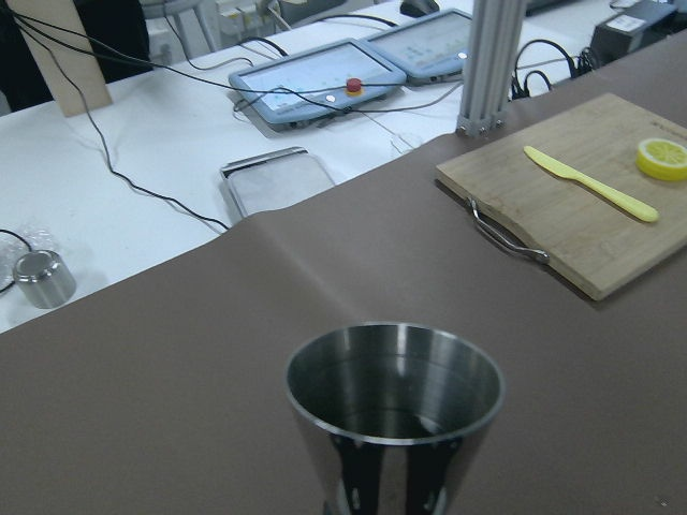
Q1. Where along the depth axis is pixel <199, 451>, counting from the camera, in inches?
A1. Around 15.0 in.

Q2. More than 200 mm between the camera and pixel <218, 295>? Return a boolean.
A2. True

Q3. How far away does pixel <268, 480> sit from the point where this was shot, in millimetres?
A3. 365 mm or so.

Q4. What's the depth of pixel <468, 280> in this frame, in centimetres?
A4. 49.6 cm, roughly.

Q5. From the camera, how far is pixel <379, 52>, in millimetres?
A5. Pixel <379, 52> sits about 1032 mm away.

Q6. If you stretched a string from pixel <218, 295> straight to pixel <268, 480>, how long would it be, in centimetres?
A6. I get 19.1 cm.

